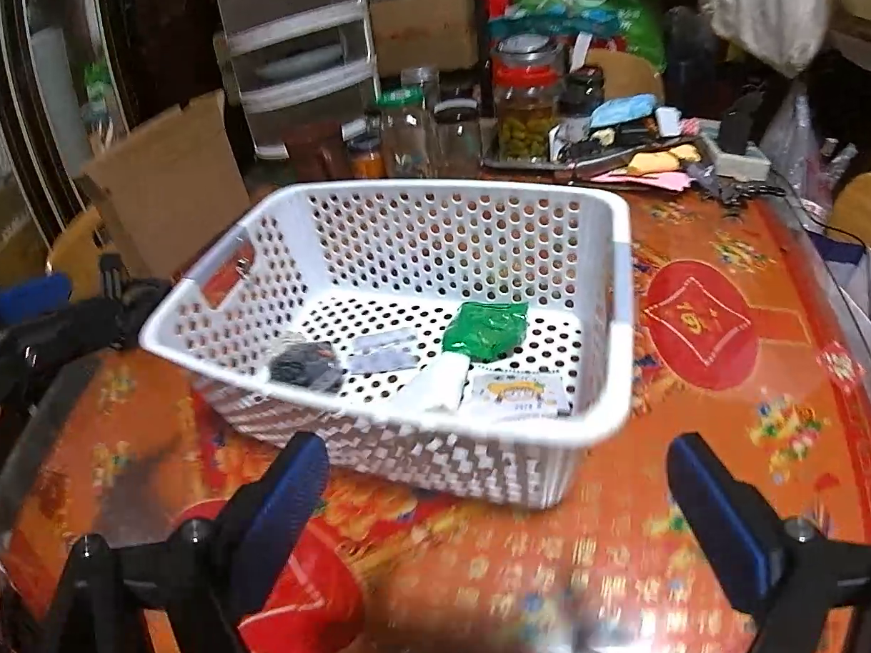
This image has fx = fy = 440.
### What's farther from the viewpoint: the basket or the cartoon-printed packet?
the cartoon-printed packet

### How much is the width of the green pouch, in millimeters? Roughly is fine.
65 mm

### How far does the green pouch lie from the point of view of this shot, in millimeters? Roughly is fine.
357 mm

